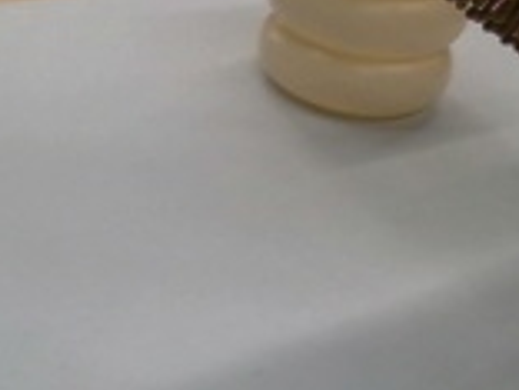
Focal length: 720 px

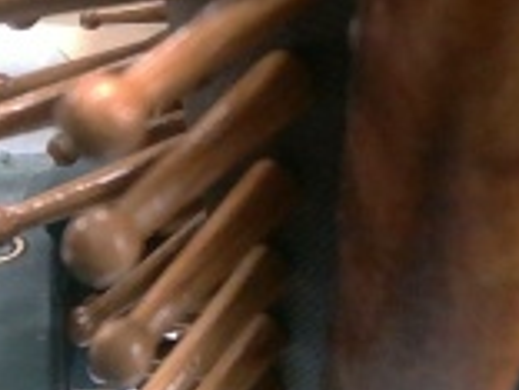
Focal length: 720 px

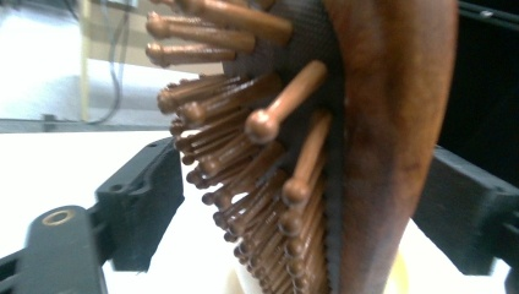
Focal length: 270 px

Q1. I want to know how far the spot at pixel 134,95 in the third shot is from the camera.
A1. 61.1 inches.

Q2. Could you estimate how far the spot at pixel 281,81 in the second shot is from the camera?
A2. Its depth is about 2.4 inches.

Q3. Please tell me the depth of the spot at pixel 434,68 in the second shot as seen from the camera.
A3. 1.9 inches or so.

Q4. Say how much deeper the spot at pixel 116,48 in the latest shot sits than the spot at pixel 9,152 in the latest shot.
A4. Something like 37.8 inches.

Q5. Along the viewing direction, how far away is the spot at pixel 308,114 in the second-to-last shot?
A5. Estimated at 2.5 inches.

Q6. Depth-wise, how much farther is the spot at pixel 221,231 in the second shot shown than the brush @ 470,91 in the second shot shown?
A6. 0.8 inches behind.

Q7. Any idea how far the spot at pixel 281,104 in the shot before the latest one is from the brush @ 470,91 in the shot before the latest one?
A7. 0.7 inches

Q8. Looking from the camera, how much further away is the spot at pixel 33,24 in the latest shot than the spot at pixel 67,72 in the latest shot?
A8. by 17.0 inches

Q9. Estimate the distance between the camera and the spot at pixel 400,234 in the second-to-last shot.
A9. Estimated at 2.3 inches.

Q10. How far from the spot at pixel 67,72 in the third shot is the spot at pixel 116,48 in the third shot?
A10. Just about 30.6 inches.

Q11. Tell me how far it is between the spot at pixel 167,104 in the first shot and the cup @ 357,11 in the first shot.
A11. Looks like 4.0 inches.

